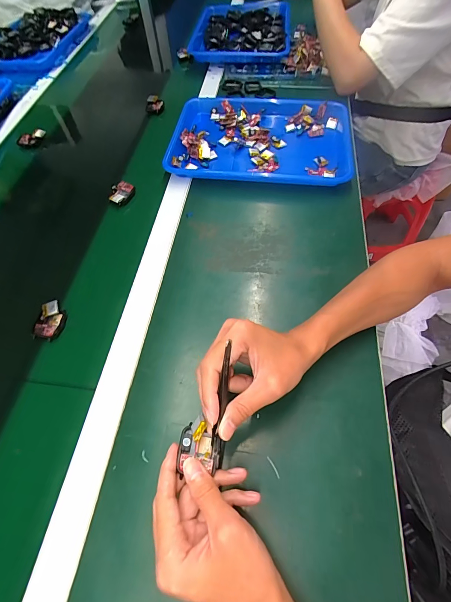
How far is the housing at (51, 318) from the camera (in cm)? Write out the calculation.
Edge pixels: (57, 300), (41, 339)
Physical size ~ 5.8 cm
Size in the image = sqrt((57 - 41)**2 + (339 - 300)**2) = 42 px
Focal length ~ 320 px
Distance from the camera = focal length * physical size / size in the image = 320 * 5.8 / 42 = 44.2 cm
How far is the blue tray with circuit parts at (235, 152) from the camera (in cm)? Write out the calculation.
Edge pixels: (168, 144), (354, 155)
Physical size ~ 36.0 cm
Size in the image = sqrt((354 - 168)**2 + (155 - 144)**2) = 186 px
Distance from the camera = focal length * physical size / size in the image = 320 * 36.0 / 186 = 61.9 cm
